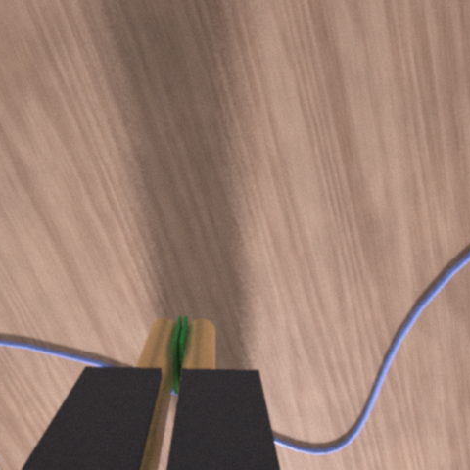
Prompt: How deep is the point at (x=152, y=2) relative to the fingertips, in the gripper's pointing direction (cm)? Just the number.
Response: 9.4

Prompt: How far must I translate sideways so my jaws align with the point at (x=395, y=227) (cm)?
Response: right: 12.7

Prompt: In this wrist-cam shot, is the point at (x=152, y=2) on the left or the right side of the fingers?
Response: left

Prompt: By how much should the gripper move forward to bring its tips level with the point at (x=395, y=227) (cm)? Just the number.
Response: 8.9

